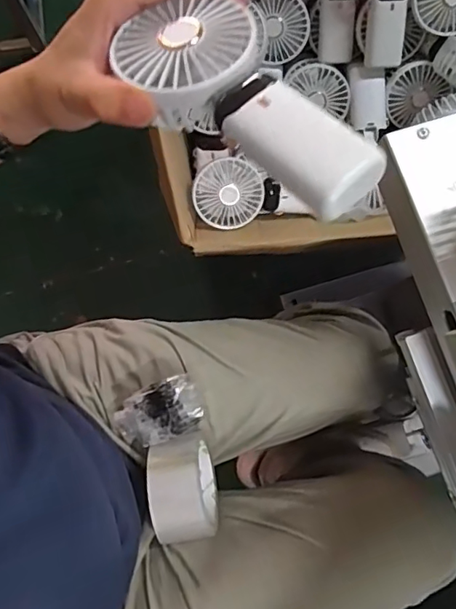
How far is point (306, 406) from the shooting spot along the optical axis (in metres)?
0.541

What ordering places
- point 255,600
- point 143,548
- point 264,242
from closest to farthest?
1. point 255,600
2. point 143,548
3. point 264,242

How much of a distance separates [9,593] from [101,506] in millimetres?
119

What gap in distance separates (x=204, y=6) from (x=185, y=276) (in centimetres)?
91.5

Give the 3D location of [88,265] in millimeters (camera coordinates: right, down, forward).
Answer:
(-319, -104, 1182)

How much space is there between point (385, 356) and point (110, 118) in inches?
15.71

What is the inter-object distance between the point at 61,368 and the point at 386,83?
518 millimetres

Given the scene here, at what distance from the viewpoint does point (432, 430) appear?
0.431m

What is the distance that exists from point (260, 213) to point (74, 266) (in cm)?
65.3

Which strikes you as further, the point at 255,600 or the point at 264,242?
the point at 264,242

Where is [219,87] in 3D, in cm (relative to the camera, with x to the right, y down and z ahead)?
(-0.4, -12.4, 27.1)

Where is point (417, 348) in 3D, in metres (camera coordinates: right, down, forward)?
(0.157, 0.031, 0.419)

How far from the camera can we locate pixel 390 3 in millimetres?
540

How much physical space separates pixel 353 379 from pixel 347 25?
43.5cm

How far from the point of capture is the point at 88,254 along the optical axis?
3.880 ft

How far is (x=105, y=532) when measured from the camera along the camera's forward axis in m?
0.400

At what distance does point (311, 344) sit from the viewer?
21.06 inches

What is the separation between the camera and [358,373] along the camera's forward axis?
0.532 m

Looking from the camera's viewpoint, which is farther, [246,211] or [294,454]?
[294,454]

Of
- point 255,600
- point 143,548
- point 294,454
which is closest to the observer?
point 255,600

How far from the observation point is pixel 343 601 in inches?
18.15

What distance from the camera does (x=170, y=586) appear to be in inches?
19.71
